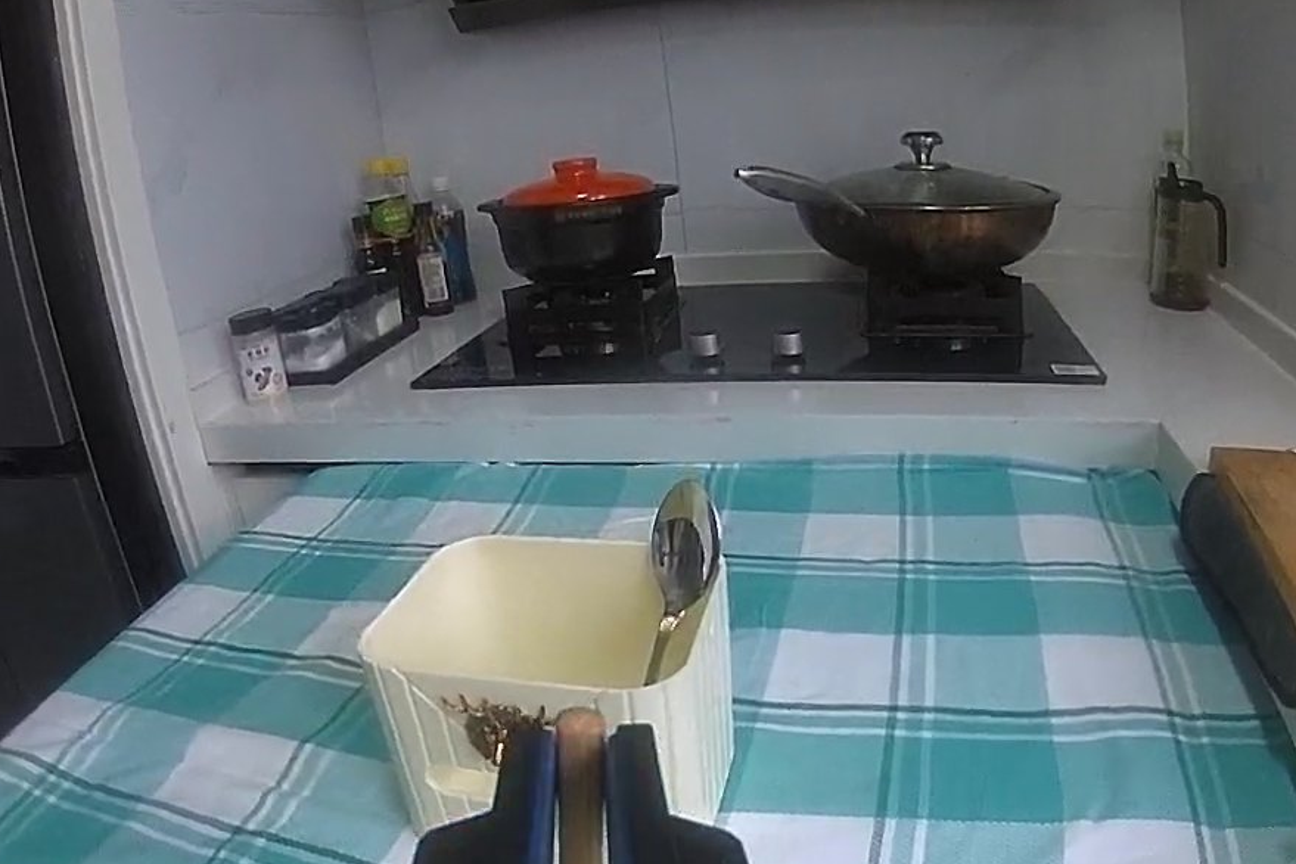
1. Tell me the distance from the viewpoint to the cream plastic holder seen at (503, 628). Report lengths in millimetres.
Approximately 507 millimetres.
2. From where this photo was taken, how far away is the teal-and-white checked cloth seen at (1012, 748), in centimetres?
Around 44.8 centimetres.
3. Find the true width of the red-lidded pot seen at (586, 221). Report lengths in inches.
Around 7.9 inches across.
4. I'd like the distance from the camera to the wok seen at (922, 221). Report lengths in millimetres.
I'd estimate 832 millimetres.
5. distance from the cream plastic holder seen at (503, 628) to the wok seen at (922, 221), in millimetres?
About 618 millimetres, straight-line.
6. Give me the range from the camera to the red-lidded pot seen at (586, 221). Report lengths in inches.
That's 39.6 inches.
